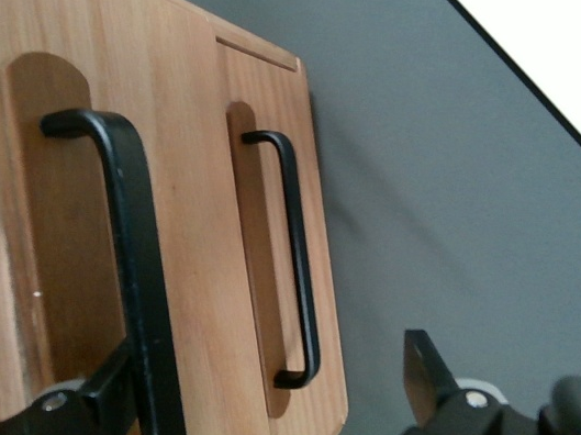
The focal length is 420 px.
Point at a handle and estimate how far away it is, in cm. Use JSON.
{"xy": [114, 135], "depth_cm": 12.3}
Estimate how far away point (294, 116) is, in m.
0.358
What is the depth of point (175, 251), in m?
0.204
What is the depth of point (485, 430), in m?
0.085
